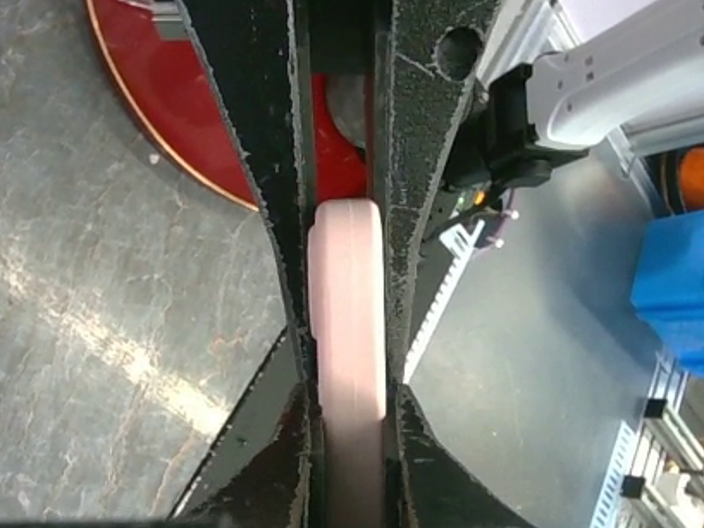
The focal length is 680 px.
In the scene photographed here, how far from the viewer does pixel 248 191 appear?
0.490m

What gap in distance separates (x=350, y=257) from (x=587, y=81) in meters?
0.397

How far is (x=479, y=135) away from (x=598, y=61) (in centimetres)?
13.2

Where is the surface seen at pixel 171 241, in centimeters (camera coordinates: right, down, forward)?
(-12.2, -1.5, 45.9)

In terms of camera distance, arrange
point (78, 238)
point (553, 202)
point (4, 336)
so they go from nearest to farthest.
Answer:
point (4, 336), point (78, 238), point (553, 202)

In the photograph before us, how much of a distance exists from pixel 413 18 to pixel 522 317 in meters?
0.627

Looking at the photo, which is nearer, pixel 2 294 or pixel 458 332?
pixel 2 294

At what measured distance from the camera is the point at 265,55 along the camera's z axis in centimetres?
11.1

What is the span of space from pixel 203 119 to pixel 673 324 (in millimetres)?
653

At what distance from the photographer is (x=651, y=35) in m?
0.410

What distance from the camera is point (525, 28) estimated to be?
2.496 feet

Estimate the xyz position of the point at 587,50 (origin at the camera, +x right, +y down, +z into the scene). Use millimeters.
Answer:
(160, -145, 462)

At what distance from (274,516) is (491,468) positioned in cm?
61.5

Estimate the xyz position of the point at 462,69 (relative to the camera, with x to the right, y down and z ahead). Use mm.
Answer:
(19, -33, 115)

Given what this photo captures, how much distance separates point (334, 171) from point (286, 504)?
0.483 metres

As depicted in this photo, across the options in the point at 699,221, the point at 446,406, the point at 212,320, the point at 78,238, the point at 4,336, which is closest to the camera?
the point at 4,336

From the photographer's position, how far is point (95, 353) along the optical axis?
1.368ft

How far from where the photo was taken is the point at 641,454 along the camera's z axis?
837 millimetres

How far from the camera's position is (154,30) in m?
0.462

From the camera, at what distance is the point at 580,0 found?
0.802 m

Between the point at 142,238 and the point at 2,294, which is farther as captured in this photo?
the point at 142,238

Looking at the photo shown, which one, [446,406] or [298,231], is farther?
[446,406]

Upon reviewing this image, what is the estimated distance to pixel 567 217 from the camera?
78.1 centimetres
